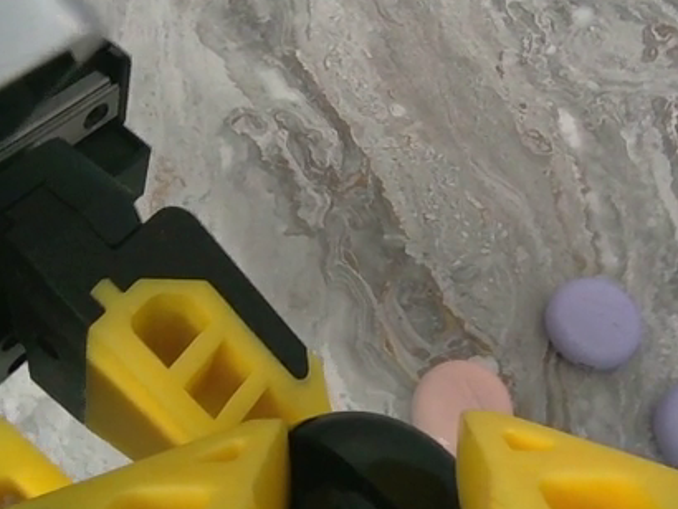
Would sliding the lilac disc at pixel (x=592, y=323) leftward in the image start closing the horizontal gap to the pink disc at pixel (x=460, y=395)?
Yes
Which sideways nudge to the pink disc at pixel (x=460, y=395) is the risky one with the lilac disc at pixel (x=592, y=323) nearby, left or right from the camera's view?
Right
